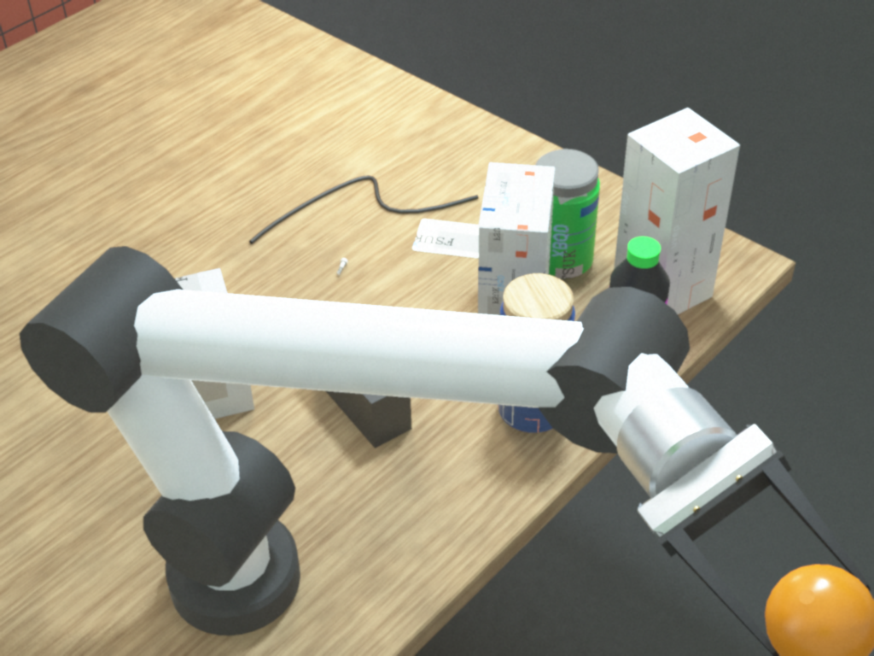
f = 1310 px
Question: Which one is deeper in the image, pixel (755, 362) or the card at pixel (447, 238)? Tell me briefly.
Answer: That's pixel (755, 362).

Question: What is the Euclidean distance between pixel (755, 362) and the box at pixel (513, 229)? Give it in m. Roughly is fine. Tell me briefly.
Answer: Estimated: 1.2 metres.

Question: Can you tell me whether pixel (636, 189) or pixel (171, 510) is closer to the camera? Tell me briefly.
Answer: Pixel (171, 510) is nearer the lens.

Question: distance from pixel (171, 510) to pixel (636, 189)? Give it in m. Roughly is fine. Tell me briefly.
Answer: Roughly 0.6 metres in a straight line.

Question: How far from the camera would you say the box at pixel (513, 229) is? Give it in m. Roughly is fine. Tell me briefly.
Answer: It's roughly 1.2 metres from the lens.

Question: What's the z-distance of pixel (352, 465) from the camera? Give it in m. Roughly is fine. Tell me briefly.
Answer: Its depth is about 1.2 metres.

